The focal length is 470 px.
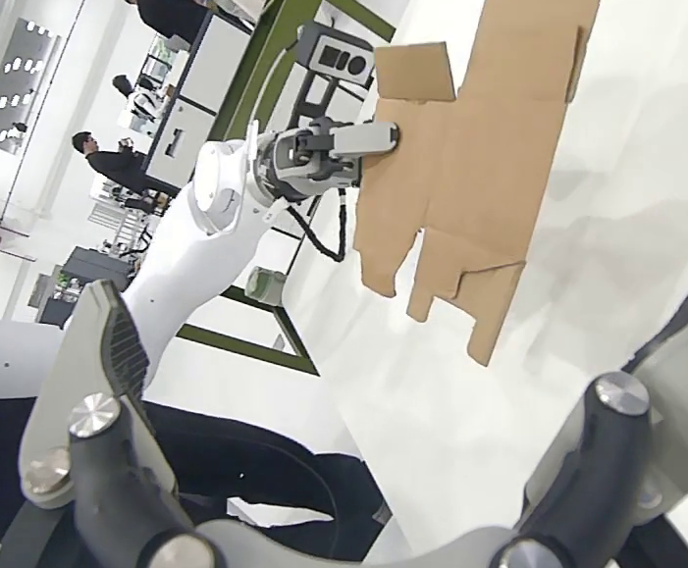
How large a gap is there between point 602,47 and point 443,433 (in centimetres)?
35.2

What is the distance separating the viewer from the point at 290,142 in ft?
1.25

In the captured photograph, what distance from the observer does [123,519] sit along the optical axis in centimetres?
6.6

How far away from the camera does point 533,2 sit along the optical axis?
0.758 feet

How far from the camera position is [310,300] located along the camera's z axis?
2.473 ft

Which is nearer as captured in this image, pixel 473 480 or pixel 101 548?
pixel 101 548

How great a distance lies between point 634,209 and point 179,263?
0.42 metres

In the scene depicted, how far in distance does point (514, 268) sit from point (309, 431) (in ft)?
5.20

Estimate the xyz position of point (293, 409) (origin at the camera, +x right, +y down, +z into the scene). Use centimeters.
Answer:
(-20.9, 49.3, 188.9)

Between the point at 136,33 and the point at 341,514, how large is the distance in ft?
19.17

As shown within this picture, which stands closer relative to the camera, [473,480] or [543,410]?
[543,410]

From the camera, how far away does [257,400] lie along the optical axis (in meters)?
2.22

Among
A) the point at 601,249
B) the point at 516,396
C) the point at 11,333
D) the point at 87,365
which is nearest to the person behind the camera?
the point at 87,365

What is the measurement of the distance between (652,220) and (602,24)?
0.19 metres

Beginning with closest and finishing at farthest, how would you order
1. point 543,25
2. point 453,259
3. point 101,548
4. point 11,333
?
point 101,548 < point 543,25 < point 453,259 < point 11,333

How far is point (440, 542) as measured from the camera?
1.244ft

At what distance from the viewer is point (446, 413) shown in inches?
16.32

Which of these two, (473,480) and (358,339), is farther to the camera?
(358,339)

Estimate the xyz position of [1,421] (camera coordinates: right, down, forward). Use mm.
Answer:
(-531, 213, 753)

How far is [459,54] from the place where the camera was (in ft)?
1.82

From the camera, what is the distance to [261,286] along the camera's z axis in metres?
1.09

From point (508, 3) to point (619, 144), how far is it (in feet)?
0.48

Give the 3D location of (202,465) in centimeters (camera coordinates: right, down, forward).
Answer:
(-28.0, 35.4, 95.1)
